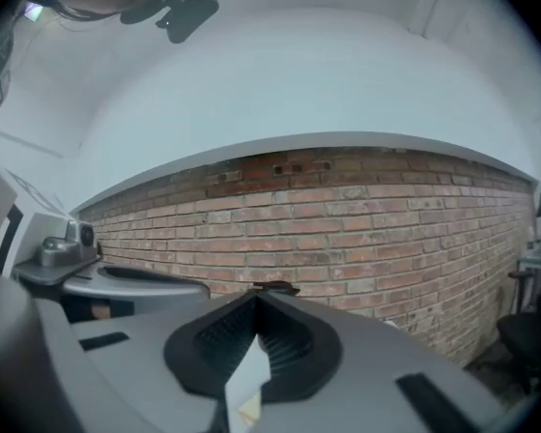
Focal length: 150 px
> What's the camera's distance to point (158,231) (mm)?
629
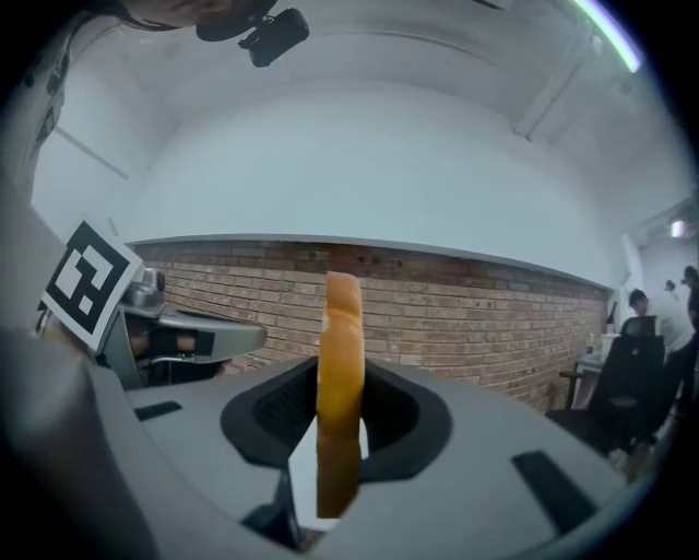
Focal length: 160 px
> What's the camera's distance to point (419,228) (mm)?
661
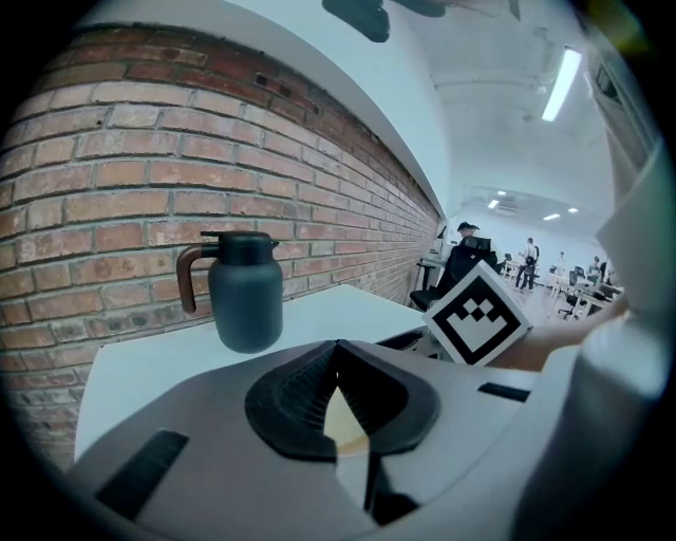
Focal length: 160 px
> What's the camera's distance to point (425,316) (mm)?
122
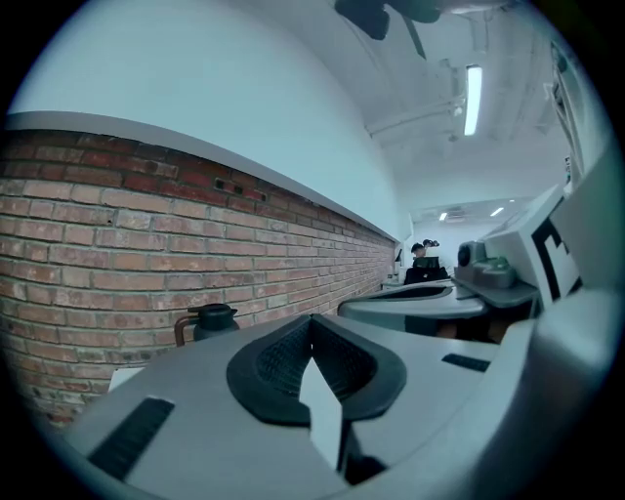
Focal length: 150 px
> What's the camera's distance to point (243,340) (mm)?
71
